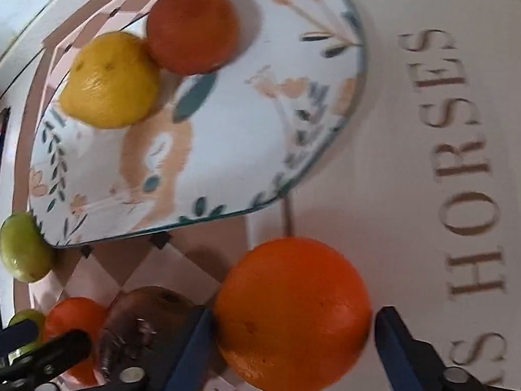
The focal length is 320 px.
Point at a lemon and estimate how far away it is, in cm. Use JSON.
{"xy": [113, 83], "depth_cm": 14.0}
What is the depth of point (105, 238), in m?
0.165
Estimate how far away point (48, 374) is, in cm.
11.6
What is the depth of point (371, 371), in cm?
14.3
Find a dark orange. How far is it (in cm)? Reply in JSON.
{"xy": [293, 313], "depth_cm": 10.6}
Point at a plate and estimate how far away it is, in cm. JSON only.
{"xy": [227, 139], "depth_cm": 16.5}
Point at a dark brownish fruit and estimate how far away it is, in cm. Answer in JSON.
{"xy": [193, 32], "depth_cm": 13.0}
